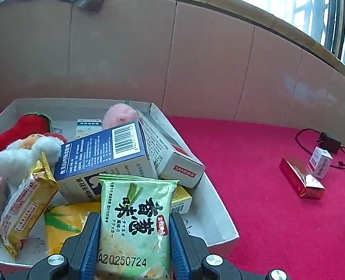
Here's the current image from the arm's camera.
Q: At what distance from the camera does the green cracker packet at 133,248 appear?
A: It's 0.096 metres away.
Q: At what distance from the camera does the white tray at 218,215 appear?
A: It's 0.186 metres away.
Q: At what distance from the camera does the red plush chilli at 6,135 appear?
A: It's 0.211 metres away.
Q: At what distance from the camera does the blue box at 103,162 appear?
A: It's 0.160 metres away.
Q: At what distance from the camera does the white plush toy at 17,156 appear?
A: It's 0.151 metres away.
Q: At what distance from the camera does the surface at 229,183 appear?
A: It's 0.295 metres away.
